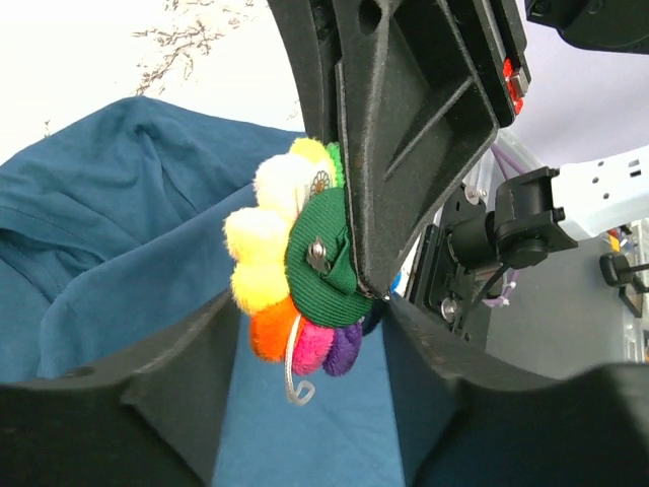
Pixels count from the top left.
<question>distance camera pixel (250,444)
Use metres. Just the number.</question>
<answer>0.304</answer>
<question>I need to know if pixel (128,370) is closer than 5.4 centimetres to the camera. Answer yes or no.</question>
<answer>no</answer>
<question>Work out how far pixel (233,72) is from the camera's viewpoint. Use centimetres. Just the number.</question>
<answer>39.0</answer>
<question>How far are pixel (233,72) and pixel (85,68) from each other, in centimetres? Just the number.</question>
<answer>13.1</answer>
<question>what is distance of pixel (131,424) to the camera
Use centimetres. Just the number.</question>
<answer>6.6</answer>
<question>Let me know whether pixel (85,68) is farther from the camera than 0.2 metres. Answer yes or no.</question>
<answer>yes</answer>
